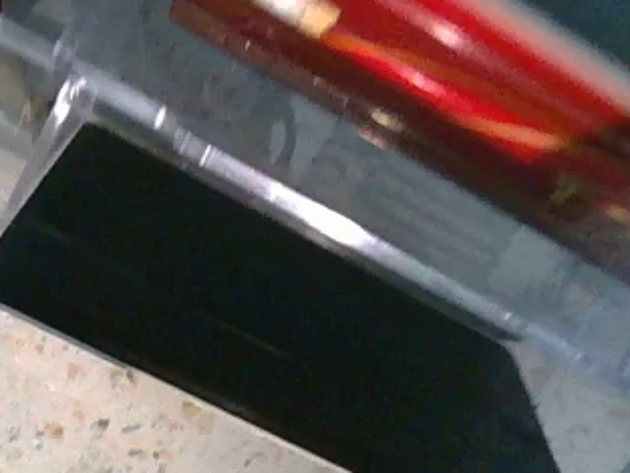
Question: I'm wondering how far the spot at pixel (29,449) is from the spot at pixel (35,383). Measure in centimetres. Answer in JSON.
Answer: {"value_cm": 1.3}

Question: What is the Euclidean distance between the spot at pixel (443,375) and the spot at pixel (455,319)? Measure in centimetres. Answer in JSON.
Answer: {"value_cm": 1.6}

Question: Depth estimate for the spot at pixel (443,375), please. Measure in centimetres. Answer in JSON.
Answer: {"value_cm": 13.0}

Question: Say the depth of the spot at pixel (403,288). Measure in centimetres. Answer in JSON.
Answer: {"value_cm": 14.0}

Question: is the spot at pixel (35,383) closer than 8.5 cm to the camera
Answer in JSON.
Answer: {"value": false}

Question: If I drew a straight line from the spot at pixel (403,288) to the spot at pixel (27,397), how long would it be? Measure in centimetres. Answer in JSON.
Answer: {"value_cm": 7.0}

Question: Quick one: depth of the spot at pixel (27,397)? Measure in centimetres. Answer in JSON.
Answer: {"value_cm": 13.8}

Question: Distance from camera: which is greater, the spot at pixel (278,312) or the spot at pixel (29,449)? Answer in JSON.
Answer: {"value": "spot at pixel (29,449)"}

